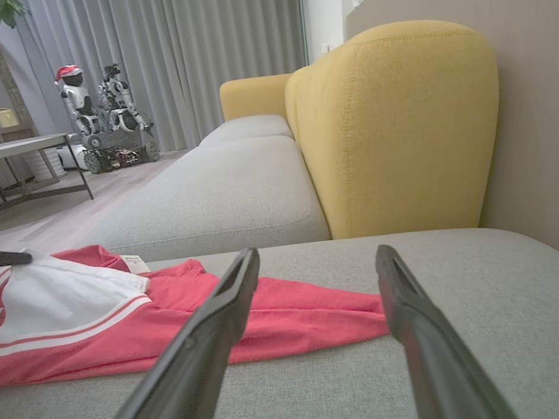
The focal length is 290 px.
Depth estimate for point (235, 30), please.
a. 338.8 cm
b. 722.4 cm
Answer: a
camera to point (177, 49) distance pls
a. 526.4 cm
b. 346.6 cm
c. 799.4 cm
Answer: b
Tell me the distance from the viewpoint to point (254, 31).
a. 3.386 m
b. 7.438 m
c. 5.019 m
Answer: a
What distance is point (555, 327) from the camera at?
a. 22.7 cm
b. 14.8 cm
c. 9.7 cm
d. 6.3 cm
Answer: a
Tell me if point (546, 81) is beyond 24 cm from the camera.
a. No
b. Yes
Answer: b
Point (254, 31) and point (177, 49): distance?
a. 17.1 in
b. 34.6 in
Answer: b
